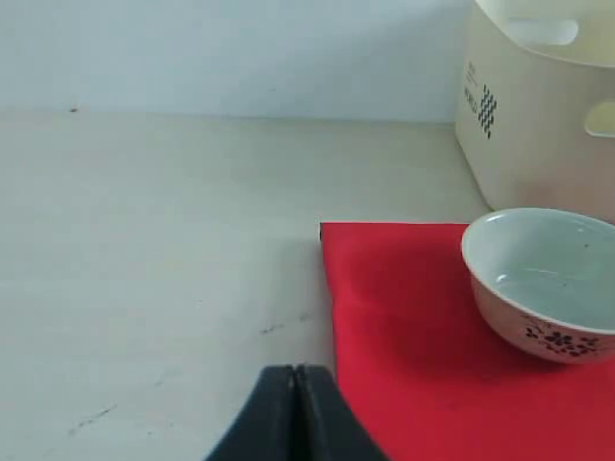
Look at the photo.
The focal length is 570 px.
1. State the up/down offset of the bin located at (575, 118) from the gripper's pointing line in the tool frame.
17 millimetres up.
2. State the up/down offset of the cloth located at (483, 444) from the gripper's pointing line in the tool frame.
129 millimetres down.
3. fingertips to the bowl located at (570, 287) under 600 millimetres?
Yep.
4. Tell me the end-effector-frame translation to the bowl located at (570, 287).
186 millimetres right / 87 millimetres down / 259 millimetres forward.
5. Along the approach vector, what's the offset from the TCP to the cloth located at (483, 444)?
150 millimetres.
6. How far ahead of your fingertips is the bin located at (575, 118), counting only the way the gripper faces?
324 millimetres.
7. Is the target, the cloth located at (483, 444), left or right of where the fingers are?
Right.
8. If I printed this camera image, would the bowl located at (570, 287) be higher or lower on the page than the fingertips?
Higher.
